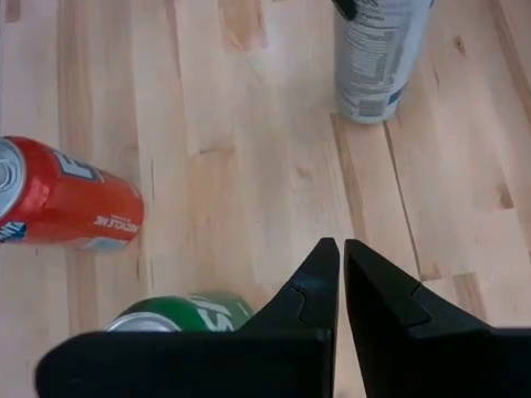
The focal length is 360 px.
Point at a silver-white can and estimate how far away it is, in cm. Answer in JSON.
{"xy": [379, 38], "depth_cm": 19.8}
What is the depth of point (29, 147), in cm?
21.0
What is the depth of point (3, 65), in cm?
36.1
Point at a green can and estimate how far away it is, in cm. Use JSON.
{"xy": [210, 311], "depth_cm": 20.4}
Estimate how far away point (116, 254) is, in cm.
30.8
